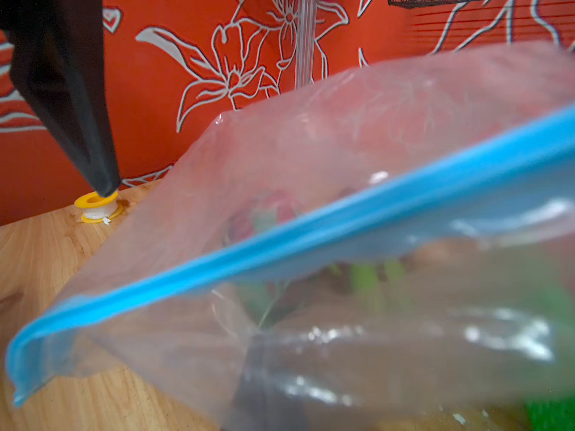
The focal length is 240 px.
Q: Let me know the depth of pixel (74,243). In mm, please. No need to be exact.
A: 301 millimeters
Q: Can you tell how far pixel (437,36) is from the camera, in mm? No need to be exact.
A: 511 millimeters
Q: Quick one: depth of pixel (21,319), in mm? No need to be exact.
A: 210 millimeters
Q: what is distance of pixel (145,90) to the camera
In mm, please. No need to be exact.
A: 442 millimeters
Q: What's the z-distance of pixel (130,74) from the camera, in mm? No need to be exact.
A: 415 millimeters
Q: Straight-line distance, pixel (21,319) to pixel (123,23), in mm? No need to be exact.
A: 436 millimeters
Q: Taking 290 millimeters as the threshold, is pixel (60,183) beyond it from the camera? True or false?
A: true
Q: Distance from camera to pixel (123,23): does it exceed 900 millimeters? True or false?
A: false
